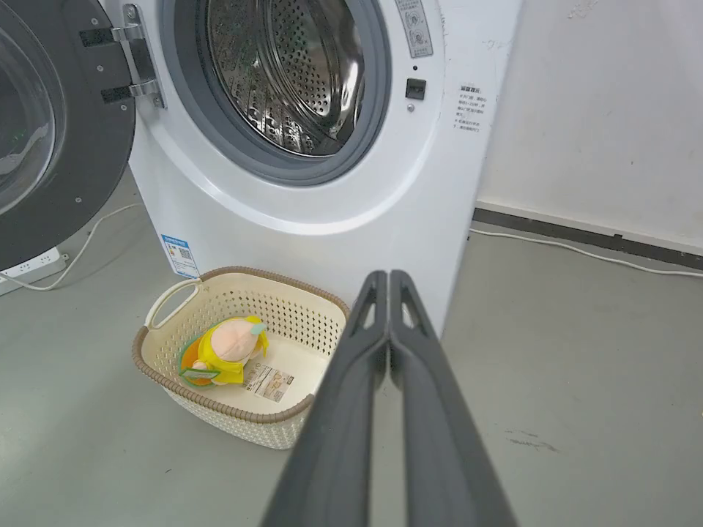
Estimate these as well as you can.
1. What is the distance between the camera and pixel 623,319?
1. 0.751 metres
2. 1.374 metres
1
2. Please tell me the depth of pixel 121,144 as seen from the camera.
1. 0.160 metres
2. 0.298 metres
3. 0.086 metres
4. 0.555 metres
4
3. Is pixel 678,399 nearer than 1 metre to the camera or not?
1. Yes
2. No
1
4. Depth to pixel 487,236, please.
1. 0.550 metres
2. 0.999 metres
2
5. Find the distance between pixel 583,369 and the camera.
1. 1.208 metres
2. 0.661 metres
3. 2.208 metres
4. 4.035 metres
2
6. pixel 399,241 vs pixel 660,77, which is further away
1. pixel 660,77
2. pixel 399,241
1
